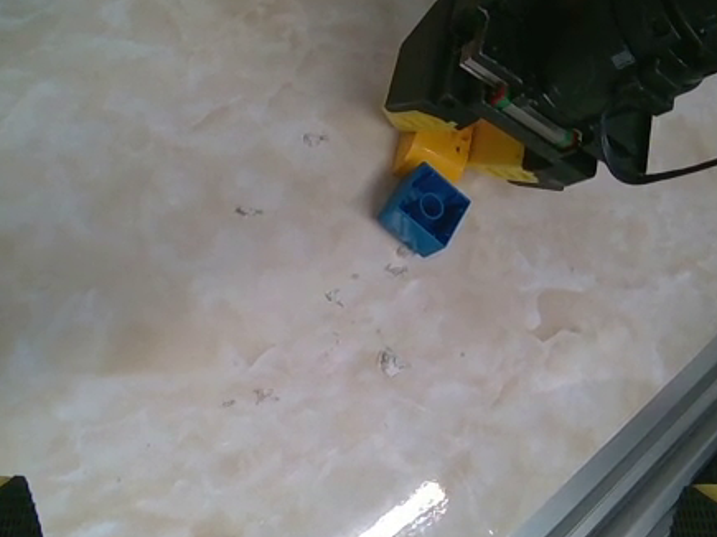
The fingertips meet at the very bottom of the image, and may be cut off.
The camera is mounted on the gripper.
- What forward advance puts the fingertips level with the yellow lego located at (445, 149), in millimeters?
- Roughly 254 millimeters ahead of the tips.
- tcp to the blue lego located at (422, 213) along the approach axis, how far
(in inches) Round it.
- That'd be 9 inches.
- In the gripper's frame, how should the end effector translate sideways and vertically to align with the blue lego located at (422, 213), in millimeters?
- It's 33 millimeters right and 35 millimeters down in the gripper's frame.
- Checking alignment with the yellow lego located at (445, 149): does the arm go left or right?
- Confirmed: right.
